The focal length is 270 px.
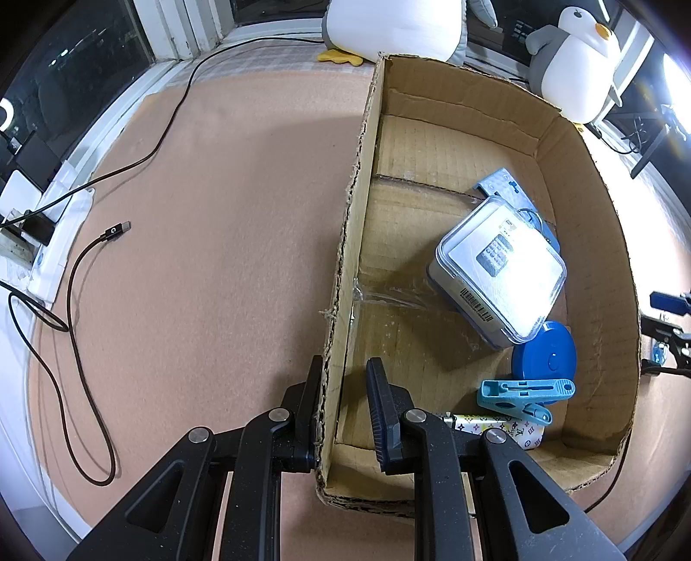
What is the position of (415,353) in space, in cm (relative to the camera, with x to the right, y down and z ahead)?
(3.8, 3.1, 13.4)

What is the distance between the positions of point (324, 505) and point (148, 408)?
0.404 ft

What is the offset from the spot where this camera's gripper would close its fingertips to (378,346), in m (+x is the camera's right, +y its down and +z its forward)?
(0.018, -0.008, 0.005)

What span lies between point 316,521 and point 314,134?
268mm

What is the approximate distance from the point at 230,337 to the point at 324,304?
57 mm

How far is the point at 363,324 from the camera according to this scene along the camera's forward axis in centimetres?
13.8

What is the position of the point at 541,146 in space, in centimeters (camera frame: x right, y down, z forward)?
(18.3, -13.7, 16.5)

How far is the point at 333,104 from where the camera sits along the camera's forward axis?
199mm

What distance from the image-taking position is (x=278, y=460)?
6.6 centimetres

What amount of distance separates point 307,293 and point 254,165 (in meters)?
0.111

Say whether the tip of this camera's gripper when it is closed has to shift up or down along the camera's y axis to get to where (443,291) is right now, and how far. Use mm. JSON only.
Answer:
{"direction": "up", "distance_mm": 37}

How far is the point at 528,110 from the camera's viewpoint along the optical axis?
0.142 metres

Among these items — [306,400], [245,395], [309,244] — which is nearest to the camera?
[306,400]

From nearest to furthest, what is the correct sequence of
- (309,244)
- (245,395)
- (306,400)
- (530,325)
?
(306,400), (530,325), (245,395), (309,244)

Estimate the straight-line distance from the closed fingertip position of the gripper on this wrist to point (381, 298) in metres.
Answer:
0.041

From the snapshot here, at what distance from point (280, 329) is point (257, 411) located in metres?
0.048

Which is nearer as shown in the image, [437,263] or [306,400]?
[306,400]

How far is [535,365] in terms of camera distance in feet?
0.379

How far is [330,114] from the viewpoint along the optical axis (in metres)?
0.194

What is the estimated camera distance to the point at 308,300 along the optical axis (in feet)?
0.482

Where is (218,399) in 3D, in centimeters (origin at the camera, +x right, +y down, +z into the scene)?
(-7.1, 6.0, 13.0)

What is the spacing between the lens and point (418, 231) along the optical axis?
15.5cm

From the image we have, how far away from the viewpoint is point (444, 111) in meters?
0.173

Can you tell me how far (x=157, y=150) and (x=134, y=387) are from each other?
8.63 inches

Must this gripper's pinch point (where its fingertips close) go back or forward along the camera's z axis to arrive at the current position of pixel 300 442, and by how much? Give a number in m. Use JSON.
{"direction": "back", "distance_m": 0.059}

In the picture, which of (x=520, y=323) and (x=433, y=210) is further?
(x=433, y=210)
